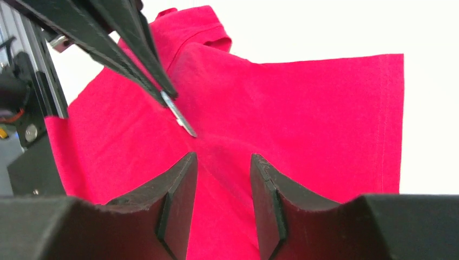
How far left/right must the TCP travel to sit in line with the red cloth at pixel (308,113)? Reply in plain English. About 9.7 centimetres to the right.
Distance from the jaw tips to the red cloth along the approach axis? Reply in plain English. Around 10.8 centimetres forward.
